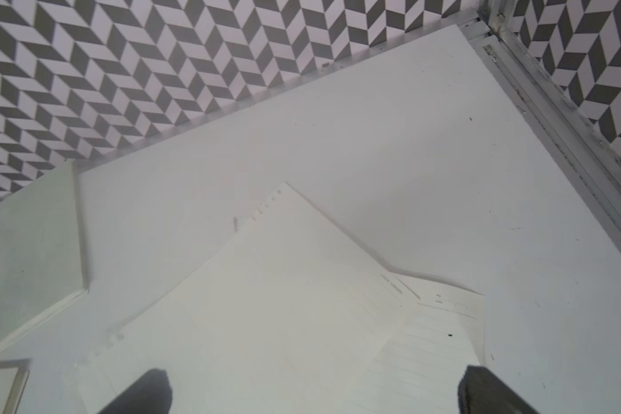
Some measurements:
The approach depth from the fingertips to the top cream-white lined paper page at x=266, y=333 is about 123 millimetres.
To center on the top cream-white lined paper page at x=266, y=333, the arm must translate left.
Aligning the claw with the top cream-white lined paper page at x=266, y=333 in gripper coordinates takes 20 millimetres left and 123 millimetres down.
